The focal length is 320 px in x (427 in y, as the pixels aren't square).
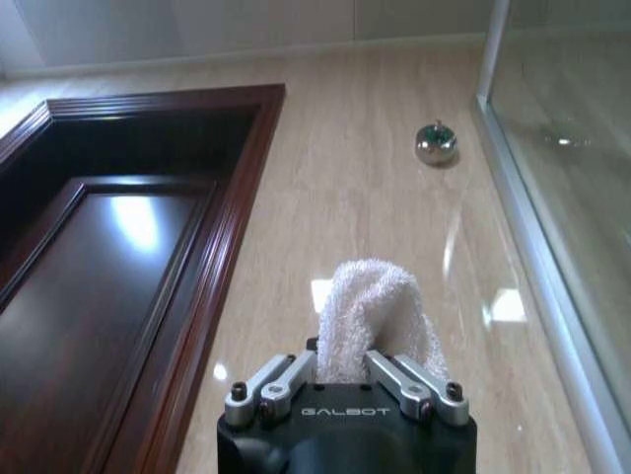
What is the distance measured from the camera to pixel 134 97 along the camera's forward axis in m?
1.032

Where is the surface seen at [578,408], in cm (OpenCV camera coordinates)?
(32.0, 15.4, 39.1)

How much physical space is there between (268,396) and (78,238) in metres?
0.957

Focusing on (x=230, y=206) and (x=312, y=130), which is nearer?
(x=230, y=206)

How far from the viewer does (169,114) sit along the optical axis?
96.3 centimetres

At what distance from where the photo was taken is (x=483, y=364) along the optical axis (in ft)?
1.456

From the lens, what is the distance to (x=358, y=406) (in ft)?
0.458

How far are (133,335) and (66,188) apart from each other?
594 mm

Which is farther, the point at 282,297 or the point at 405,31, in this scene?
the point at 405,31

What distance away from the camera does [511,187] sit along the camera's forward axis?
1.948ft

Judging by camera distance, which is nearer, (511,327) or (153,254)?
(511,327)

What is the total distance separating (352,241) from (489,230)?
249 millimetres

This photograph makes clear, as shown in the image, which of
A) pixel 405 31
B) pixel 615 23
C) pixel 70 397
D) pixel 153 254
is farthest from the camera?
pixel 405 31

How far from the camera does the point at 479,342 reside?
1.519 feet

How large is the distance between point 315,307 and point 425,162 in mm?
374

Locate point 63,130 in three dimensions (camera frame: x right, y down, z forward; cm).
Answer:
(-82.0, -26.5, 102.9)

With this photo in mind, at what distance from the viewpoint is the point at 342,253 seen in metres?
0.588

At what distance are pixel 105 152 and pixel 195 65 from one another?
0.382 m

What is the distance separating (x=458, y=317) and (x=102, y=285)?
76.7cm

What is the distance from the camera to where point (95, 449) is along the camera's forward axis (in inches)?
20.90

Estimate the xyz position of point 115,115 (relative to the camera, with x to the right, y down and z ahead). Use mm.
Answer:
(-625, -291, 987)

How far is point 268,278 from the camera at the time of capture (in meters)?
0.574

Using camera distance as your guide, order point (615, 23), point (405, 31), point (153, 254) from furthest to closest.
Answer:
point (405, 31) → point (153, 254) → point (615, 23)
